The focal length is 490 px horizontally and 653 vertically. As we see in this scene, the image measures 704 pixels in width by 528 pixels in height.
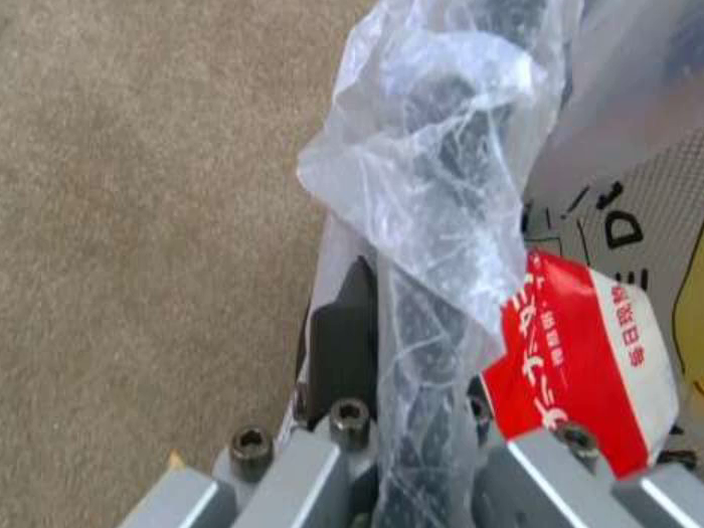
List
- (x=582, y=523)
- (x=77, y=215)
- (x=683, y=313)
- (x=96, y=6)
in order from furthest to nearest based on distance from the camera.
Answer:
1. (x=96, y=6)
2. (x=77, y=215)
3. (x=683, y=313)
4. (x=582, y=523)

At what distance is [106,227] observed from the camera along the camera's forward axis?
39.0 cm

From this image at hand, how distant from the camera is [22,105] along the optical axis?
401 millimetres

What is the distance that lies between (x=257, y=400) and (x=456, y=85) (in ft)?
1.032

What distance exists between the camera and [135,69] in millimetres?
450

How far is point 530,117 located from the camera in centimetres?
10.8

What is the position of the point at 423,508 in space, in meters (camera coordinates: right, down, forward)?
(0.014, 0.037, 0.097)

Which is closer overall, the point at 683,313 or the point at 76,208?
the point at 683,313

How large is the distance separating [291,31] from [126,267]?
26.7cm

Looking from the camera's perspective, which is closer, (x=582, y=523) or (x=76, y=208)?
(x=582, y=523)

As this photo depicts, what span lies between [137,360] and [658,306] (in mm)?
336

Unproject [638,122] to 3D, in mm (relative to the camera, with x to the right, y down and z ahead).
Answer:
(112, -42, 199)

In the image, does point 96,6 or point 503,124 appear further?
point 96,6

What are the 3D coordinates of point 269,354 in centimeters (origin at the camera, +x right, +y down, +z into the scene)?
(-6.9, 5.7, 40.2)

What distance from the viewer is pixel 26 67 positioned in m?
0.413

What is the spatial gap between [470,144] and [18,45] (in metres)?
0.461

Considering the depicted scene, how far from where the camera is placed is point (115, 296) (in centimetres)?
37.4

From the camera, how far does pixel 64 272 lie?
0.366 m

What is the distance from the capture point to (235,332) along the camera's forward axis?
0.398 meters

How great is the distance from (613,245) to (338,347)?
0.611ft

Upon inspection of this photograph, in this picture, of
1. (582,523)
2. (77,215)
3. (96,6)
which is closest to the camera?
(582,523)

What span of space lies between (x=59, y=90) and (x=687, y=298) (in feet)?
1.524

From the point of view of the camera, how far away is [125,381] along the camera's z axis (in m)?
0.355
